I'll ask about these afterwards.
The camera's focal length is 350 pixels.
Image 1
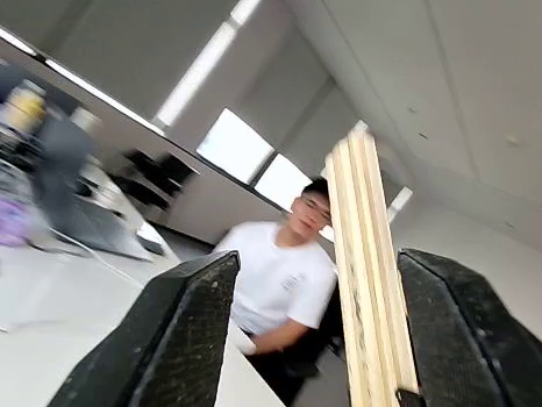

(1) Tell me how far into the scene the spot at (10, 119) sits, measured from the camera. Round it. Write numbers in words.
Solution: Forty-nine inches.
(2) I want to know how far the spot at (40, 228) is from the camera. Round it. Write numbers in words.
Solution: Thirty-three inches.
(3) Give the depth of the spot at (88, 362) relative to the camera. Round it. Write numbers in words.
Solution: Two inches.
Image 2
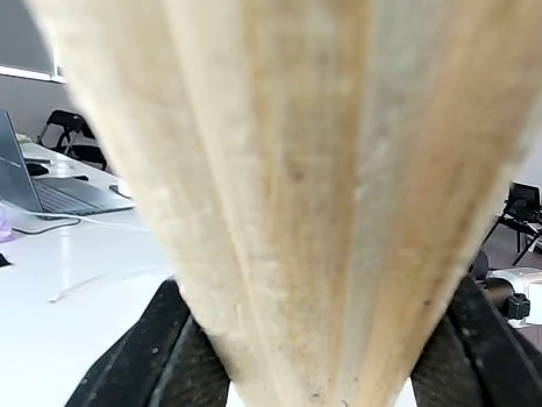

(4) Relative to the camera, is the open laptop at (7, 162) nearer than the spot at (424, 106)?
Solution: Nope.
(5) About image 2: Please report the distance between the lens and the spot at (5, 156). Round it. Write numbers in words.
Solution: Thirty-four inches.
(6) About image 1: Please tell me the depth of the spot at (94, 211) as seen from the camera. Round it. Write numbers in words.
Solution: Forty-four inches.
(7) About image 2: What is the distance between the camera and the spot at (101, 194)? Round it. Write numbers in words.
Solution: Forty-three inches.
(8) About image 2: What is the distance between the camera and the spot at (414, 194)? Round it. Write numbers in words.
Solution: Two inches.
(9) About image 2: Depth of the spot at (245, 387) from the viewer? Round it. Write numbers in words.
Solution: Three inches.
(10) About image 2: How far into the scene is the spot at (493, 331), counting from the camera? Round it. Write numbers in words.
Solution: Two inches.
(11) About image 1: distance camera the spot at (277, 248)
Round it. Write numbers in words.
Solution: Forty-seven inches.
